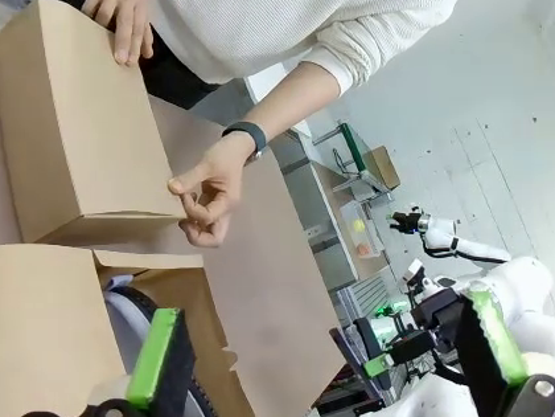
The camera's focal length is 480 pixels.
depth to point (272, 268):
0.92 metres
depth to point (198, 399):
0.43 metres
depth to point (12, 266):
0.30 metres
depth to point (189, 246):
0.68 metres
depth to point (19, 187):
0.42 metres
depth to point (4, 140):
0.43 metres
